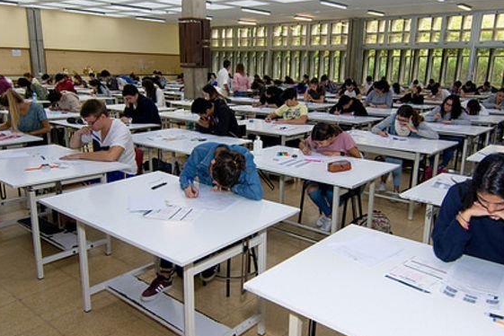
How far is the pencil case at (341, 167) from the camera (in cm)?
369.8
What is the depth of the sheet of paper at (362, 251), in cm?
206.6
